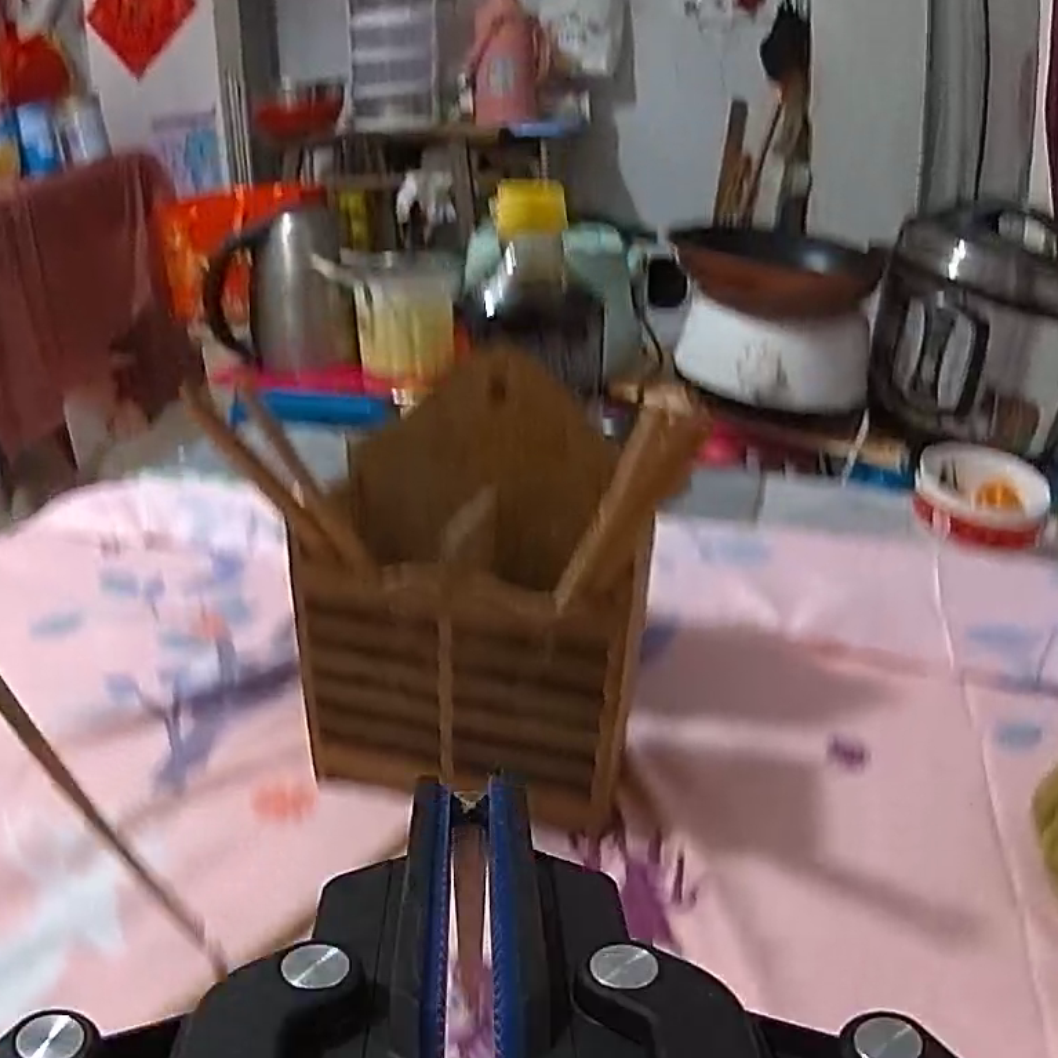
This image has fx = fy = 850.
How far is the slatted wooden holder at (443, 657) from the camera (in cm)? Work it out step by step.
True span ≈ 14.7 cm
Opposite edges: (288, 534), (642, 618)
Apparent span = sqrt((642 - 288)^2 + (618 - 534)^2) = 364 px
Distance from the camera = focal length * true span / apparent span = 850 * 14.7 / 364 = 34.3 cm
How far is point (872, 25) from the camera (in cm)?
161.7
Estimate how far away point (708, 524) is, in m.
0.63
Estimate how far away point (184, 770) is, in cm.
39.9
